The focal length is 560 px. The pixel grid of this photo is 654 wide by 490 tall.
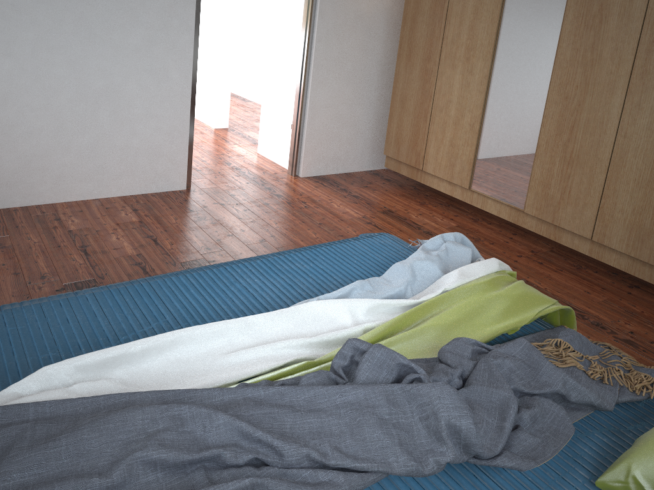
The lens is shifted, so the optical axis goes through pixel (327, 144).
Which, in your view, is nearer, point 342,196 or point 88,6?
point 88,6

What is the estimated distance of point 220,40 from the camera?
544 cm

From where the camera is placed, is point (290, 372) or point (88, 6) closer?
point (290, 372)

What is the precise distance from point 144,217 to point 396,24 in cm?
250

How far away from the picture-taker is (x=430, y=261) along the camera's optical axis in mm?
2186

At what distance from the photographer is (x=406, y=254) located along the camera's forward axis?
2.45m

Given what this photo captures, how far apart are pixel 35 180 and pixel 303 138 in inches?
73.8

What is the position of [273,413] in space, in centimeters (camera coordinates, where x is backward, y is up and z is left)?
(-121, -59, 12)

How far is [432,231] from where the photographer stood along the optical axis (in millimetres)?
3570

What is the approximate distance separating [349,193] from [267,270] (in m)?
2.02

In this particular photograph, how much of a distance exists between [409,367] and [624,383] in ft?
2.30

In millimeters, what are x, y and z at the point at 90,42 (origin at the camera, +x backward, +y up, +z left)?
(-3223, 588, 1369)

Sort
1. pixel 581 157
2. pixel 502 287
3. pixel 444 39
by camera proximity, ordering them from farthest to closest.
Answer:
pixel 444 39, pixel 581 157, pixel 502 287

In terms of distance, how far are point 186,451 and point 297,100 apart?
3320 mm

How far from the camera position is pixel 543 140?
10.8 feet

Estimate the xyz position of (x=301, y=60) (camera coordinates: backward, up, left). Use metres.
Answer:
(-4.19, 0.63, 0.19)

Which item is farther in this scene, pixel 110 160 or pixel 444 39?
pixel 444 39

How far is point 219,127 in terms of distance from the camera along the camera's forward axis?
5.67 m

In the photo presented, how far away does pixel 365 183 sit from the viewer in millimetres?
4409

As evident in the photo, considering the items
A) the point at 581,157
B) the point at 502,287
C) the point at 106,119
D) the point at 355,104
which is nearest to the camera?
the point at 502,287

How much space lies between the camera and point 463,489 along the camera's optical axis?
1248 mm

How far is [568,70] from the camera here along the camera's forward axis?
3.15 metres

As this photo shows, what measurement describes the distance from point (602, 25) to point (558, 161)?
0.79 meters
